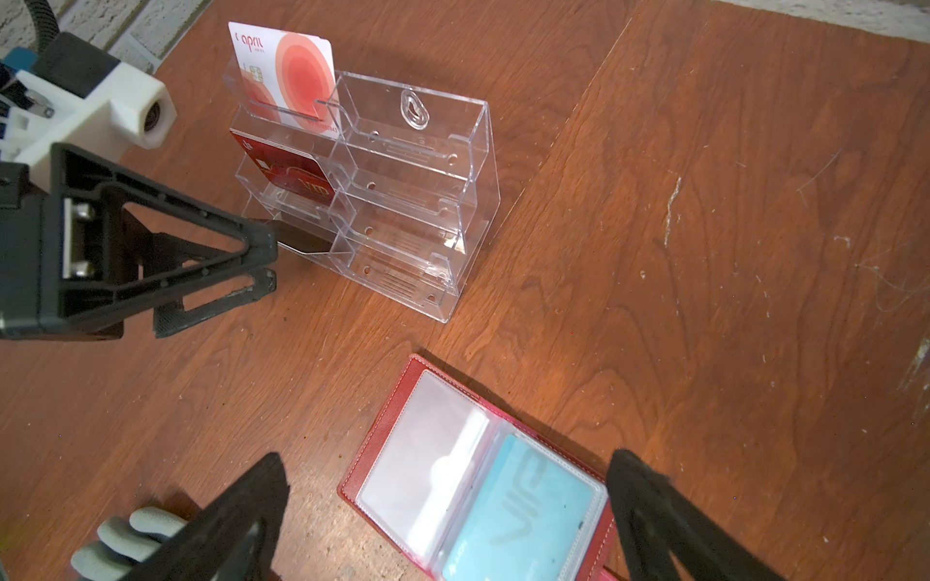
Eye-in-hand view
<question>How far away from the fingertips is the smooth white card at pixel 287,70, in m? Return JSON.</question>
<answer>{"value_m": 0.25}</answer>
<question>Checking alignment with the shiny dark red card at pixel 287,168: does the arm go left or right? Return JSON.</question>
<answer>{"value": "left"}</answer>
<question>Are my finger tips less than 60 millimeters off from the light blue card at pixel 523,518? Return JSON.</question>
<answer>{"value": false}</answer>
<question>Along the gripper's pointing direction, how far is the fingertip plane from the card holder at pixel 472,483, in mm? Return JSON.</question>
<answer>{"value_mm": 69}</answer>
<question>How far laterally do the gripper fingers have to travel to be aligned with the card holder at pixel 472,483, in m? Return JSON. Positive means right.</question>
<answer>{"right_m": 0.02}</answer>
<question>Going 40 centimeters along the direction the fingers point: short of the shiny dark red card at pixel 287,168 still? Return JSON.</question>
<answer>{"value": false}</answer>
